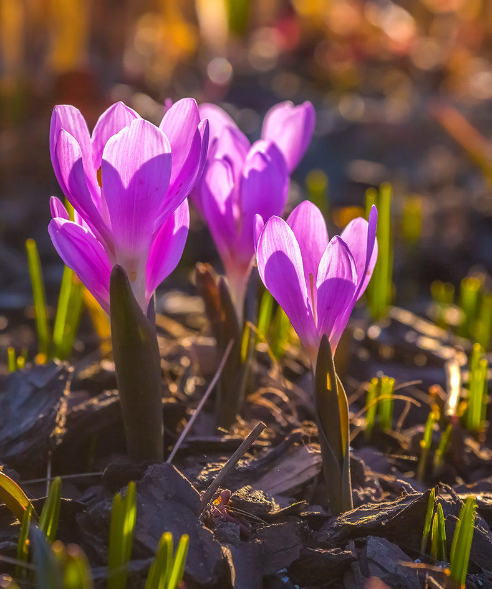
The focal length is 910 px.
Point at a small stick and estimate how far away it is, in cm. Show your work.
Position in the image: (202, 401)
Edge pixels: (168, 462), (233, 339)
Size in pixels = √((233 - 168)² + (462 - 339)²) = 139 px
Actual size ≈ 3.8 cm
Distance from the camera = focal length × actual size / size in pixels = 910 × 3.8 / 139 = 24.9 cm
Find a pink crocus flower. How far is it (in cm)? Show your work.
Position in the image: (247, 182)
Edge pixels: (238, 317), (277, 104)
Size in pixels = √((277 - 238)² + (317 - 104)²) = 217 px
Actual size ≈ 6.3 cm
Distance from the camera = focal length × actual size / size in pixels = 910 × 6.3 / 217 = 26.4 cm
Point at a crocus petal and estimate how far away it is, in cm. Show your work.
Position in the image: (135, 183)
Edge pixels: (127, 270), (141, 118)
Size in pixels = √((141 - 127)² + (270 - 118)²) = 153 px
Actual size ≈ 3.6 cm
Distance from the camera = focal length × actual size / size in pixels = 910 × 3.6 / 153 = 21.4 cm
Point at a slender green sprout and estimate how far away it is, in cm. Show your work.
Position in the image: (384, 251)
Edge pixels: (378, 318), (381, 184)
Size in pixels = √((381 - 378)² + (318 - 184)²) = 134 px
Actual size ≈ 4.9 cm
Distance from the camera = focal length × actual size / size in pixels = 910 × 4.9 / 134 = 33.3 cm
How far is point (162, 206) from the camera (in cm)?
22.3
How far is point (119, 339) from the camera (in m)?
0.225
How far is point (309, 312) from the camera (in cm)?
22.8
